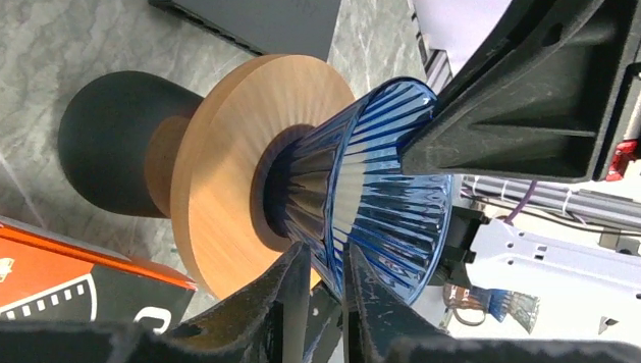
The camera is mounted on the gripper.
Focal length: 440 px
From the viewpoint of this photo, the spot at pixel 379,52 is 511 millimetres away.
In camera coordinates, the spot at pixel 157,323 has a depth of 271 millimetres.
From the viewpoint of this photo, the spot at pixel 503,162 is 196 millimetres away.
